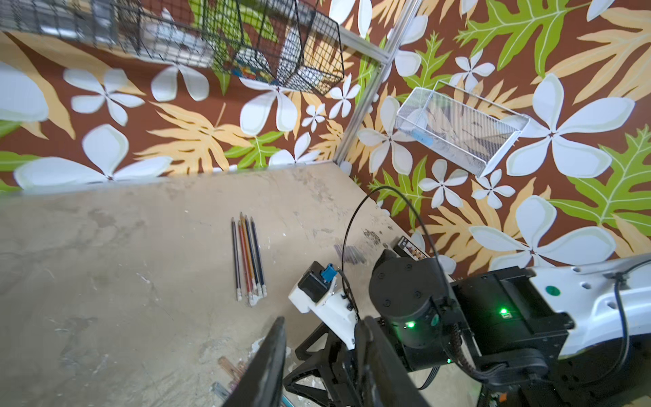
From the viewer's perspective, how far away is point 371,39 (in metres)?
0.694

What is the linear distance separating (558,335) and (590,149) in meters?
0.546

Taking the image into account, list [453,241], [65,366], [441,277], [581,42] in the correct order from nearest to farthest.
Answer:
[441,277] → [65,366] → [581,42] → [453,241]

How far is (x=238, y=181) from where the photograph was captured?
24.01 inches

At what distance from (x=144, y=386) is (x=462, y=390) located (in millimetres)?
534

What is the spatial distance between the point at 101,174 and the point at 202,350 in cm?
39.9

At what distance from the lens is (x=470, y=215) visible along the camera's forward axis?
2.249 feet

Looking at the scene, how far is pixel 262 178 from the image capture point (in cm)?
66.4

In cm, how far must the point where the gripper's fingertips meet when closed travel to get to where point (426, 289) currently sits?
13.2

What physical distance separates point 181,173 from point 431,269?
597 mm

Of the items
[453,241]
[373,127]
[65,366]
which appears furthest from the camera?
[373,127]

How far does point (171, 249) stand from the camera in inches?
16.11

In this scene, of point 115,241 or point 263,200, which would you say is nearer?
point 115,241

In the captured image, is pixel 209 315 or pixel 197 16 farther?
pixel 197 16

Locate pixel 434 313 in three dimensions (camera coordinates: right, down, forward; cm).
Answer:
(9.4, 8.9, 19.3)

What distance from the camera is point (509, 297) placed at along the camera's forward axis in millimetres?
214

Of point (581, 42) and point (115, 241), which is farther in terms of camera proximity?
point (581, 42)

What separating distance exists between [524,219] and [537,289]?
1.667ft

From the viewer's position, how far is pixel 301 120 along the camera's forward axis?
727 mm

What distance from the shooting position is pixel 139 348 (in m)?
0.299

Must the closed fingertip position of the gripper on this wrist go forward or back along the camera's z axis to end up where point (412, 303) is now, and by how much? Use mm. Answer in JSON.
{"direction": "forward", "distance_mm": 95}

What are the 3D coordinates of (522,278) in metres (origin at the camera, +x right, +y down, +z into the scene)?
(0.194, 0.071, 0.222)

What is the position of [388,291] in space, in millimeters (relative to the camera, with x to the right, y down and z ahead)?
(58, 77, 207)

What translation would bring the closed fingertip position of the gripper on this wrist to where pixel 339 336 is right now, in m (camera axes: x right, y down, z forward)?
(0.017, 0.092, 0.162)

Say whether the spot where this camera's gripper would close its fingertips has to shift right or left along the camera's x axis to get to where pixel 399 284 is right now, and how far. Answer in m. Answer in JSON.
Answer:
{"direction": "right", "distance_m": 0.069}

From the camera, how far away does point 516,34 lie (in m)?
0.552

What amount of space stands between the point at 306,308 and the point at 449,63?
738 millimetres
